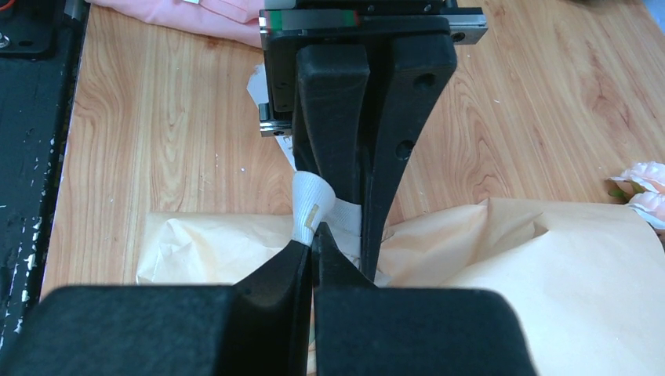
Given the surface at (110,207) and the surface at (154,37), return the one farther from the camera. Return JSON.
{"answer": "surface at (154,37)"}

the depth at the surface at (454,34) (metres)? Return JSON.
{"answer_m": 0.121}

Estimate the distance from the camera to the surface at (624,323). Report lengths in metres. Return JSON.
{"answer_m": 0.170}

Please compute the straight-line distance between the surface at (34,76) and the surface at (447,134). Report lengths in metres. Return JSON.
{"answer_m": 0.380}

